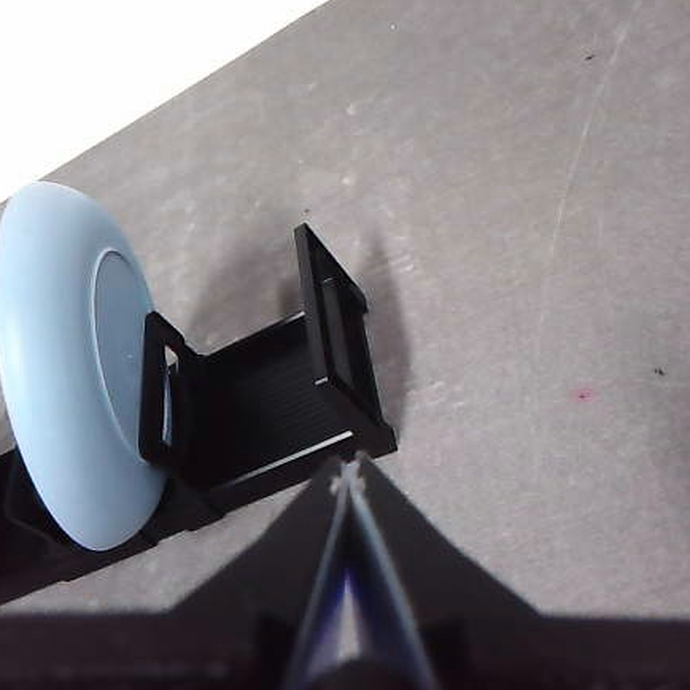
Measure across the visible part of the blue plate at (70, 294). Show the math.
Actual size ≈ 18.0 cm
Opposite edges: (62, 186), (92, 548)
Size in the image = √((92 − 62)² + (548 − 186)²) = 363 px
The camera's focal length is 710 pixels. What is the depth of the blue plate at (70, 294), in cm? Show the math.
Depth = focal length × actual size ÷ size in the image = 710 × 18.0 ÷ 363 = 35.2 cm
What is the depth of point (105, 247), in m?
0.379
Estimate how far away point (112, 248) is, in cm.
39.0
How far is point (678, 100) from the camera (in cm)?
42.8
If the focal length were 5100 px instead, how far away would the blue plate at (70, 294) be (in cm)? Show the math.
Depth = focal length × actual size ÷ size in the image = 5100 × 18.0 ÷ 363 = 252.9 cm
